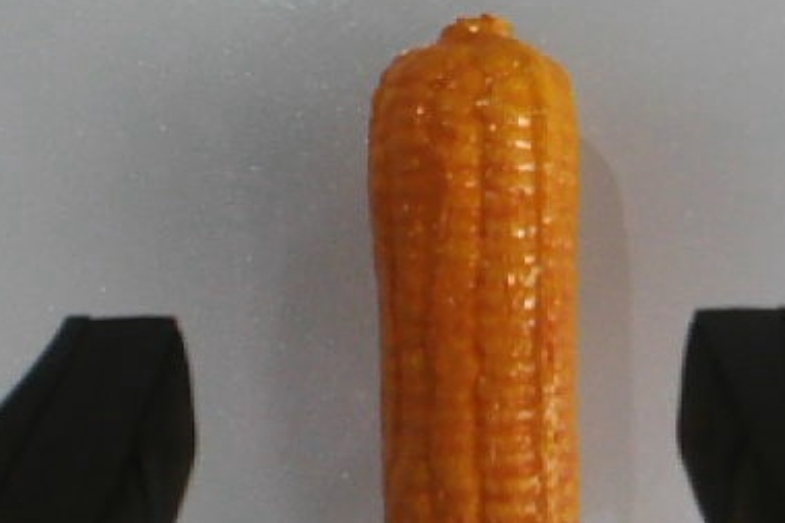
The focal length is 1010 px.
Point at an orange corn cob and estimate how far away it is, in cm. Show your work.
Pixel: (472, 129)
Edges: (383, 324), (575, 324)
Apparent span = 575 − 383 = 192 px
True span ≈ 3.8 cm
Depth = focal length × true span ÷ apparent span = 1010 × 3.8 ÷ 192 = 20.0 cm
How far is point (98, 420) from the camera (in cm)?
9.3
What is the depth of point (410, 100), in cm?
20.7
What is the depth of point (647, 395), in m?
0.231
